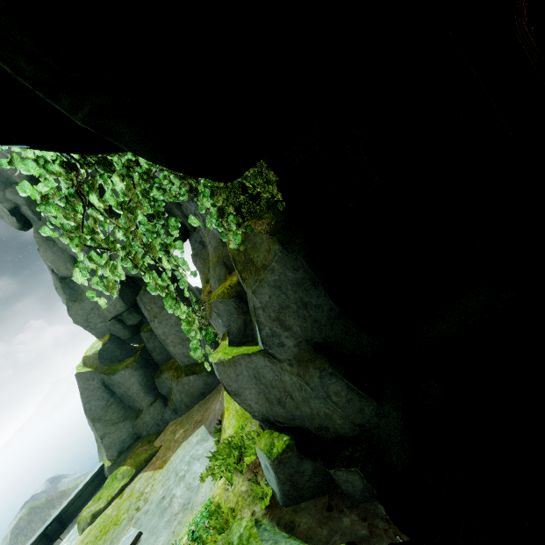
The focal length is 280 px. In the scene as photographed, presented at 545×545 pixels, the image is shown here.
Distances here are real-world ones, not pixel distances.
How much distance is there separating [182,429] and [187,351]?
3.90 m

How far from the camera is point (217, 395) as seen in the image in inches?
550

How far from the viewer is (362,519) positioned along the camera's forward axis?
452 cm

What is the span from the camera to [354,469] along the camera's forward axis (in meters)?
4.52

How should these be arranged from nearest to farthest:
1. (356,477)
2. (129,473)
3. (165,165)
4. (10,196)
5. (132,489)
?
(165,165), (356,477), (132,489), (129,473), (10,196)

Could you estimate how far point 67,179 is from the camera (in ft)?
9.90

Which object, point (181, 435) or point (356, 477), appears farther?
point (181, 435)

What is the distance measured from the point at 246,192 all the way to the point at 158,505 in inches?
418

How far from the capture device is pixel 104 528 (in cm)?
1049

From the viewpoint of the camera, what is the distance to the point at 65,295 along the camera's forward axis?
655 inches

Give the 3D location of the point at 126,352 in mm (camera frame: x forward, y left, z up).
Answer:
(17634, 9162, -5006)

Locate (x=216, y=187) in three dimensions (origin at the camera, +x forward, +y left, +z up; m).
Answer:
(4.83, 0.97, 1.47)

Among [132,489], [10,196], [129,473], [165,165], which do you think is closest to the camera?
[165,165]

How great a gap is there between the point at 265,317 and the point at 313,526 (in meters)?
3.49

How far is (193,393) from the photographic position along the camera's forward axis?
15.1 metres

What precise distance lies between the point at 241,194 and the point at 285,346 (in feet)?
11.8

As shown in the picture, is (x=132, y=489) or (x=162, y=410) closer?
(x=132, y=489)

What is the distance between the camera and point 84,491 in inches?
611

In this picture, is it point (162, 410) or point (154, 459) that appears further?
point (162, 410)

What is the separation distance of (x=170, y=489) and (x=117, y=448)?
762 cm

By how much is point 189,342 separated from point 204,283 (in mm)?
5940

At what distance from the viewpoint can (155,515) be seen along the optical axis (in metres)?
9.09

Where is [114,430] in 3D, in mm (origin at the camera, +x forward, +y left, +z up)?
(15511, 8725, -8699)
